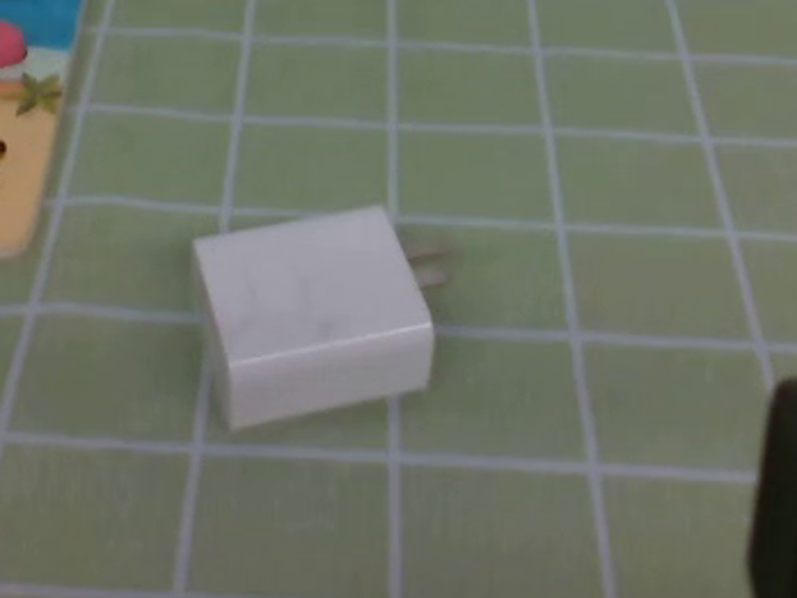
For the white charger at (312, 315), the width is 5.6 centimeters.
